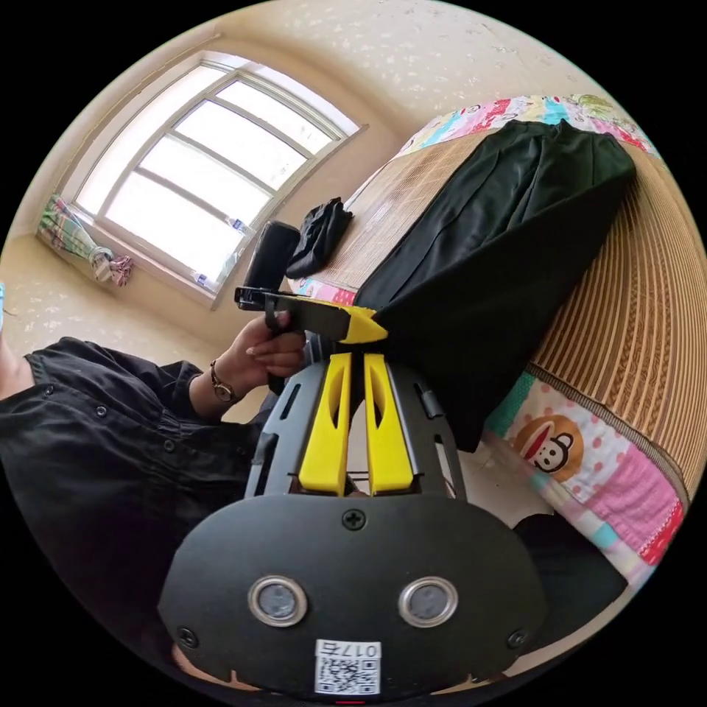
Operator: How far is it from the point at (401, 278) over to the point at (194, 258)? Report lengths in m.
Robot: 1.80 metres
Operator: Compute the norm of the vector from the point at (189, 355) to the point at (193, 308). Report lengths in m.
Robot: 0.41 metres
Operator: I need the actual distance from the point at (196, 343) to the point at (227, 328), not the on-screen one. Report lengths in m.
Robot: 0.30 metres
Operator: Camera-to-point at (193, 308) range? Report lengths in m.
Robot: 1.33 metres
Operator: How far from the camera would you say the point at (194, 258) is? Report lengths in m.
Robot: 1.27 metres
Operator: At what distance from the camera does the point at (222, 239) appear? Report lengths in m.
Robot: 1.31 metres
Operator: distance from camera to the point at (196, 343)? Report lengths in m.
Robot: 1.38 metres
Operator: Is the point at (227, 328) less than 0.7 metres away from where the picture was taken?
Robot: No
